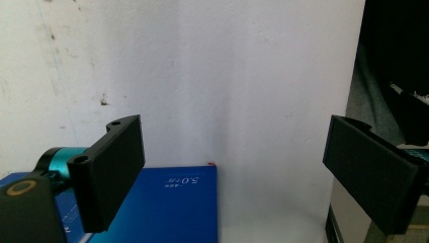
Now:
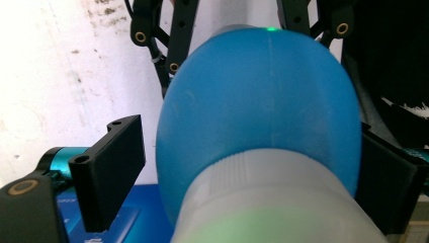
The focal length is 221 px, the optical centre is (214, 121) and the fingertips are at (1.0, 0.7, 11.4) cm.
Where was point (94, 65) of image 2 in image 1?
[72, 18]
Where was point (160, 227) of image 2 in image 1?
[148, 212]
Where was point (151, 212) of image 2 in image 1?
[138, 196]
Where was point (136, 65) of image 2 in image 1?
[123, 21]
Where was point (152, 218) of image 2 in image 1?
[138, 203]
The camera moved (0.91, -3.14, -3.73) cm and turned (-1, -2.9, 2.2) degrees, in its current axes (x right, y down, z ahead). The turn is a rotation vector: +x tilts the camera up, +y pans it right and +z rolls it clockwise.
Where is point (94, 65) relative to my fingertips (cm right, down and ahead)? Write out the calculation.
In image 1: (72, 18)
Lens distortion: small
Without the rotation = (72, 18) rotated by (1, 2.9, -2.2) degrees = (82, 22)
Parallax in y = 22 - 65 = -43 px
Pixels from centre = 22 - 121 = -99 px
Depth = (focal length · move down - pixels from centre · move ahead) / parallax = (221 · (-3.14) - (-99) · (-3.73)) / (-43) = (-693.94 - 369.27) / (-43) = -1063.21 / (-43) = 24.7 cm
Right of the camera ≈ -13.6 cm
Down from the camera ≈ -6.4 cm
From the fingertips = (right, down, depth) - fingertips = (-13.6, -6.4, 24.7) - (1.0, 0.7, 11.4) = (-14.6, -7.1, 13.3) cm
Between the fingers? no
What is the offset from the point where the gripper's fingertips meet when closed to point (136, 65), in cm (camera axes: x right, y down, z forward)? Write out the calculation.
In image 1: (123, 21)
Lens distortion: small
Without the rotation = (123, 21) rotated by (1, 2.9, -2.2) degrees = (131, 22)
Parallax in y = 22 - 65 = -43 px
Pixels from centre = 22 - 121 = -99 px
Depth = (focal length · move down - pixels from centre · move ahead) / parallax = (221 · (-3.14) - (-99) · (-3.73)) / (-43) = (-693.94 - 369.27) / (-43) = -1063.21 / (-43) = 24.7 cm
Right of the camera ≈ -8.9 cm
Down from the camera ≈ -6.4 cm
From the fingertips = (right, down, depth) - fingertips = (-8.9, -6.4, 24.7) - (1.0, 0.7, 11.4) = (-9.9, -7.1, 13.3) cm
Between the fingers? no
